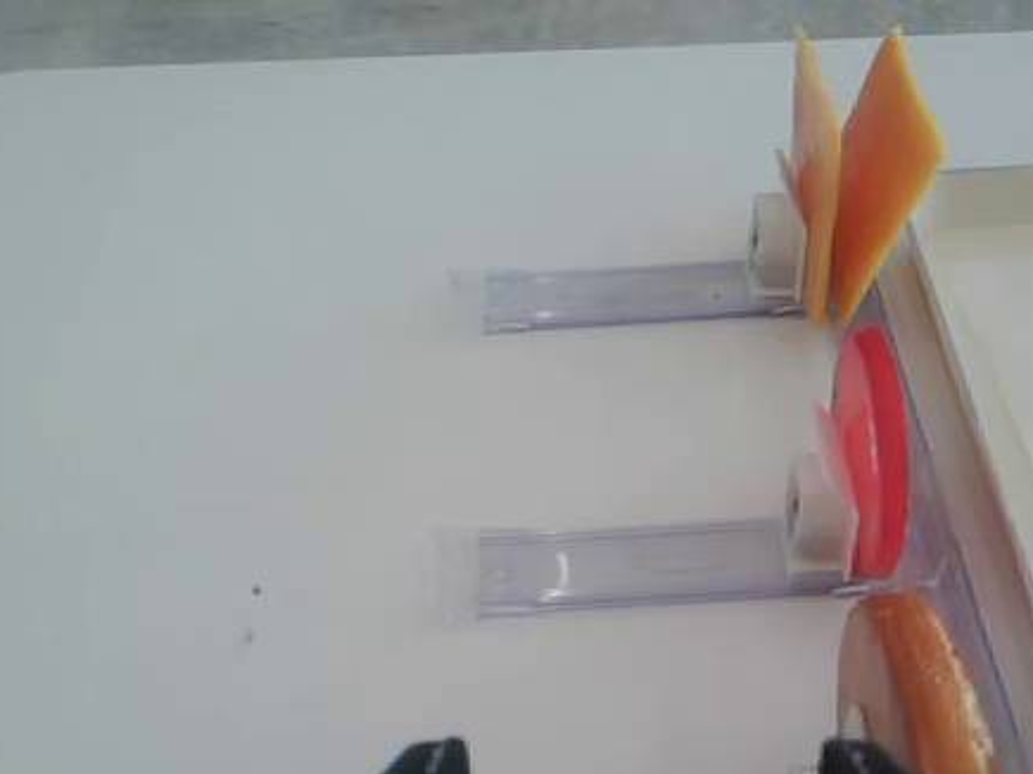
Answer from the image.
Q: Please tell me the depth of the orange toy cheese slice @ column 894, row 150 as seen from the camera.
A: 42.9 centimeters
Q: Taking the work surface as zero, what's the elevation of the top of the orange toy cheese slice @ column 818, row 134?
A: 9.2 centimeters
